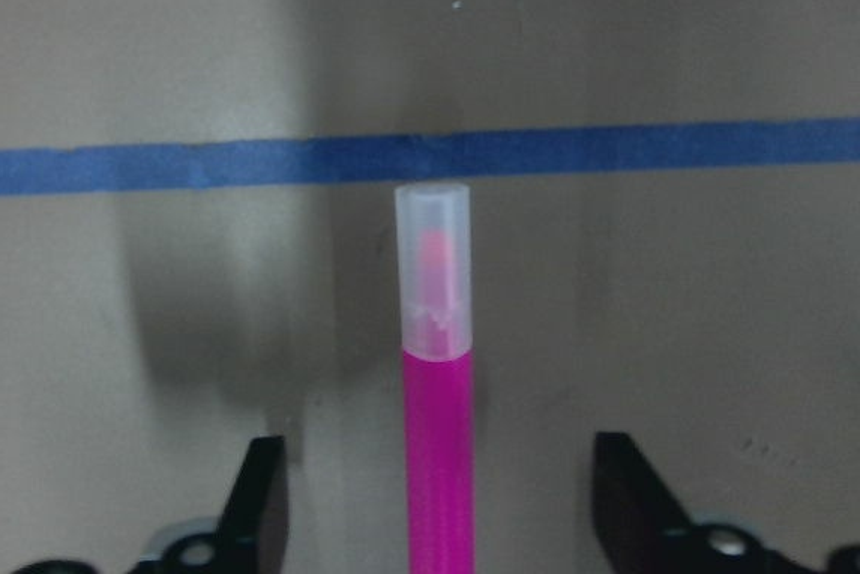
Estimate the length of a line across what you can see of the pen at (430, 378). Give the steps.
Real span ≈ 1.5 cm
Edge pixels: (404, 379), (471, 378)
Span in the image = √((471 - 404)² + (379 - 378)²) = 67 px
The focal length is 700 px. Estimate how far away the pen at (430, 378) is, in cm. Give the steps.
Depth = focal length × real span / span in the image = 700 × 1.5 / 67 = 15.7 cm
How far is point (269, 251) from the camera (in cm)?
15.5
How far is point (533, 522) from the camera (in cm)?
17.3
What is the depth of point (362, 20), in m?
0.146
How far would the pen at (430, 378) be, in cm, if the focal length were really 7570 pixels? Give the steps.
Depth = focal length × real span / span in the image = 7570 × 1.5 / 67 = 169.5 cm
